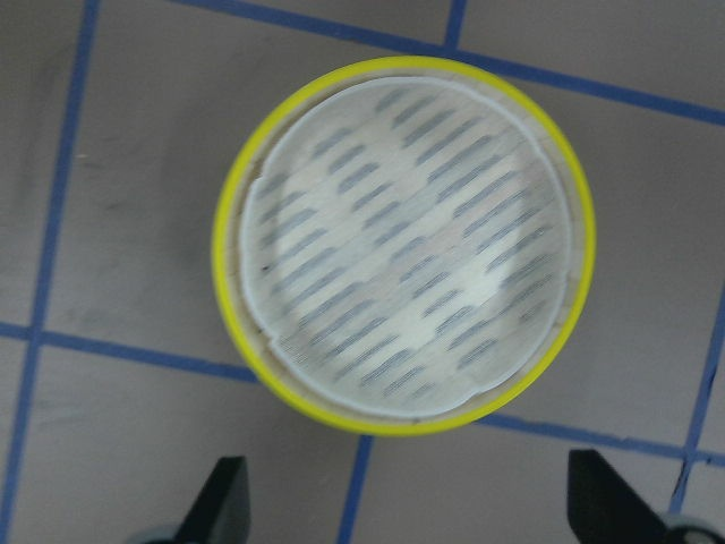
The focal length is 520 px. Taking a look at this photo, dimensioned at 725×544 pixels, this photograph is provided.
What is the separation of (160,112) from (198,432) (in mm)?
219

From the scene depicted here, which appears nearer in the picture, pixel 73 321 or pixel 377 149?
pixel 377 149

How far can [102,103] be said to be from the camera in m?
0.34

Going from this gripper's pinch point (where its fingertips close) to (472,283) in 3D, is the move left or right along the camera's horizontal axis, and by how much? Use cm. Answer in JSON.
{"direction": "right", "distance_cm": 5.6}

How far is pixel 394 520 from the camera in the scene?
0.38 meters

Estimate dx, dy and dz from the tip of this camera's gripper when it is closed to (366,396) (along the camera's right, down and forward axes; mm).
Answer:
(-13, 21, 173)

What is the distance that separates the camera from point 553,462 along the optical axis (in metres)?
0.38

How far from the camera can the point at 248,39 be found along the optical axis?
344 millimetres

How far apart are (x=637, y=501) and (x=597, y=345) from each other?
0.903 feet

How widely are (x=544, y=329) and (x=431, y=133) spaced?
0.14 metres

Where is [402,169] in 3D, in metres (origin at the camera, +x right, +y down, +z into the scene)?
(0.021, -0.063, 0.333)

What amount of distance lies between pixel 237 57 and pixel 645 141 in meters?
0.28

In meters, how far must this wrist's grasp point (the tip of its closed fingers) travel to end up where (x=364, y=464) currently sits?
0.23

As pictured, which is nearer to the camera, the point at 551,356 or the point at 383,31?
the point at 551,356

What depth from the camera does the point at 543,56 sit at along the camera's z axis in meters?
0.35

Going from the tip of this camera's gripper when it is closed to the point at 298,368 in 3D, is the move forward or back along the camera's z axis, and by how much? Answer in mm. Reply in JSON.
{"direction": "forward", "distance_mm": 165}

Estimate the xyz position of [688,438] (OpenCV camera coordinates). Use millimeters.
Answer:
(233, 124, 381)

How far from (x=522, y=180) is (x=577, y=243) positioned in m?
0.05

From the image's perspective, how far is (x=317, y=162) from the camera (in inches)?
12.94

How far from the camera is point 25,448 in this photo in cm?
36.0

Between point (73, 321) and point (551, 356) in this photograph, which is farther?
point (73, 321)

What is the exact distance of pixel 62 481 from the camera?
36.3cm

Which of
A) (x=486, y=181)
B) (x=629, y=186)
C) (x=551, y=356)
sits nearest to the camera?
(x=551, y=356)

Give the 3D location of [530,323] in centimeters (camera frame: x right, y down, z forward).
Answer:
(10.4, 3.5, 33.6)

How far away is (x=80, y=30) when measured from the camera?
0.34 metres

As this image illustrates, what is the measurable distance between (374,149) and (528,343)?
0.16 metres

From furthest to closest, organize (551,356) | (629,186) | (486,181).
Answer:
(629,186) → (486,181) → (551,356)
